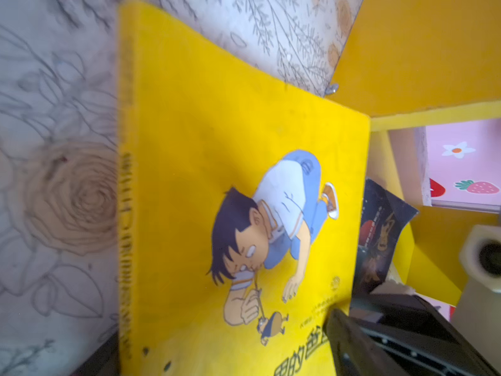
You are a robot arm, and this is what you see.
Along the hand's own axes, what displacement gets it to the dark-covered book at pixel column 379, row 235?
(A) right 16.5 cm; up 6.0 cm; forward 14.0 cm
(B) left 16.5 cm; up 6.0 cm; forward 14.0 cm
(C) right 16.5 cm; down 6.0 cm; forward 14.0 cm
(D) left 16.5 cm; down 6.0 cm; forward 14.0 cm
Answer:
C
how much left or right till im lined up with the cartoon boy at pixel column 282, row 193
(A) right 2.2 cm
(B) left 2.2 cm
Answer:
A
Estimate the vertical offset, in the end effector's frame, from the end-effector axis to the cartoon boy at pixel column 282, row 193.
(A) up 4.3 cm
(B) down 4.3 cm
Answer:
A
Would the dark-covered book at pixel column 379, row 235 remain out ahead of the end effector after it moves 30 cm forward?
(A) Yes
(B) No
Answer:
B
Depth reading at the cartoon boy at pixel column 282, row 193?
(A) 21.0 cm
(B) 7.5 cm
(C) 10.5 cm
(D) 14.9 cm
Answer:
C
